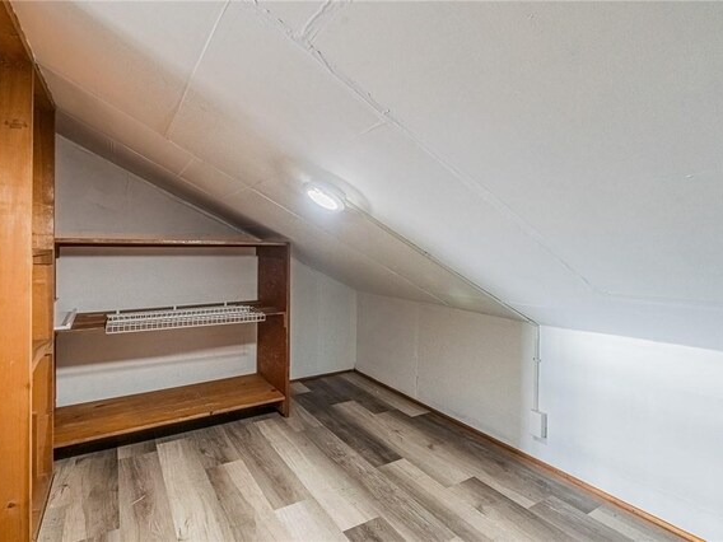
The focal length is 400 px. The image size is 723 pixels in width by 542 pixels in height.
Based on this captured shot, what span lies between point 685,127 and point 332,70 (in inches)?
23.1

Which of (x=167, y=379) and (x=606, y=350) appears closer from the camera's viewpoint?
(x=606, y=350)

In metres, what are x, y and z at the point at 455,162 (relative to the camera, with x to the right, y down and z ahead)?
(0.21, -0.24, 0.91)

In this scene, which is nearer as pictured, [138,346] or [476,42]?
[476,42]

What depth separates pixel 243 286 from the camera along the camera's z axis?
2713mm

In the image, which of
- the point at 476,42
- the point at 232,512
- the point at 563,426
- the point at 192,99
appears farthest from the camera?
the point at 563,426

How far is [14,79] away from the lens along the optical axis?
1192 millimetres

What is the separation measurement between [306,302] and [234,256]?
2.14 feet

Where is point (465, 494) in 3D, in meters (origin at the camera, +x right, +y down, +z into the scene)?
(0.44, 0.94, 1.72)

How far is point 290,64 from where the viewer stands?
2.59 feet

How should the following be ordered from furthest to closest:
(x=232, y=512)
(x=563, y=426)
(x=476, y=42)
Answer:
(x=563, y=426) > (x=232, y=512) > (x=476, y=42)

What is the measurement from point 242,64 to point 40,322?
142 centimetres

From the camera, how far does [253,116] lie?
1.07m

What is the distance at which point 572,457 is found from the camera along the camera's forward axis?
1860 mm

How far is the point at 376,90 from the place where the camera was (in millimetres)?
781

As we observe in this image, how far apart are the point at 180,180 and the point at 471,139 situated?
5.49 ft

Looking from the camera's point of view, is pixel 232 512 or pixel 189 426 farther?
pixel 189 426

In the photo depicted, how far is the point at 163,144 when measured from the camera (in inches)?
61.9

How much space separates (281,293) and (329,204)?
1151 millimetres

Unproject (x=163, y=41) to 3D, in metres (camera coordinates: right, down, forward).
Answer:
(-0.43, -0.50, 0.87)

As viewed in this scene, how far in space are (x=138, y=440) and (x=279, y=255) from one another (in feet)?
4.16

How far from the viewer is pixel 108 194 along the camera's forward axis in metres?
2.25

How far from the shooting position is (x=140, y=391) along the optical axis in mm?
2398
